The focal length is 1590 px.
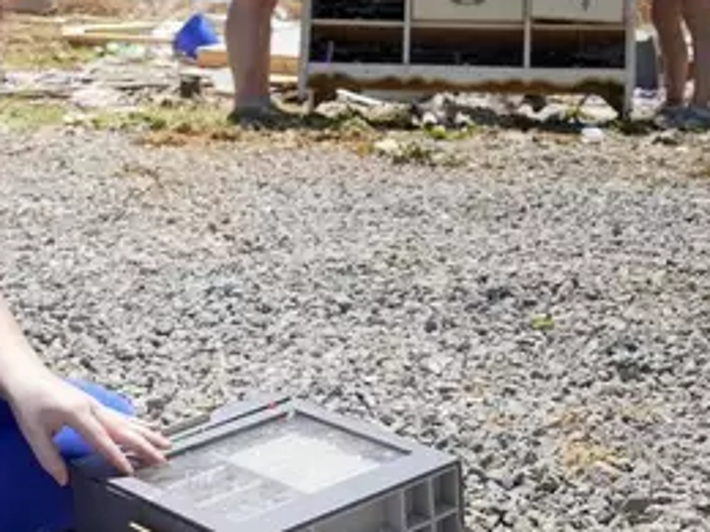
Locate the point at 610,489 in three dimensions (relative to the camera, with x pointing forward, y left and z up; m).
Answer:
(2.80, -0.44, -0.38)

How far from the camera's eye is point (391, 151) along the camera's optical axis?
6.89 m

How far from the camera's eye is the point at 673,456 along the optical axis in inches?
117

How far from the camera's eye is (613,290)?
14.0 ft

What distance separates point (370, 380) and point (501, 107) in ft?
17.5

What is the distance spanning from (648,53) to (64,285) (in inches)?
252

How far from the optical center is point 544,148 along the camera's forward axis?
23.4 ft

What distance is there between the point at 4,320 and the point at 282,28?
9108 millimetres

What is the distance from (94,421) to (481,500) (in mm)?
847

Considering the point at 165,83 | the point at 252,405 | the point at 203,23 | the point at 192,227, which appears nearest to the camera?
the point at 252,405

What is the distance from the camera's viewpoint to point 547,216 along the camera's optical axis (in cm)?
543

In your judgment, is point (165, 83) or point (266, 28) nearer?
point (266, 28)

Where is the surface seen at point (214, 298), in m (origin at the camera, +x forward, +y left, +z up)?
(4.17, 0.37, -0.09)

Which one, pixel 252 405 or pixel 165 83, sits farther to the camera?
pixel 165 83

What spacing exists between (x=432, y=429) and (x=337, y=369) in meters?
0.46

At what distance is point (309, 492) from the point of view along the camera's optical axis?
202 cm

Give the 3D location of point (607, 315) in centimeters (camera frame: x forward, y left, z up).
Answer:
(400, -62, -12)

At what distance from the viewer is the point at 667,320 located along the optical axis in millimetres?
3945

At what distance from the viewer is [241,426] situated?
7.54 feet

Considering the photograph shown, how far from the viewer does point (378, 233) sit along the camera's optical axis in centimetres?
509

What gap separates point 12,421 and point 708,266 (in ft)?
8.91

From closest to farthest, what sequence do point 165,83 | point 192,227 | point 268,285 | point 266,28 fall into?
point 268,285, point 192,227, point 266,28, point 165,83

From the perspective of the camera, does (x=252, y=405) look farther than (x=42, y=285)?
No
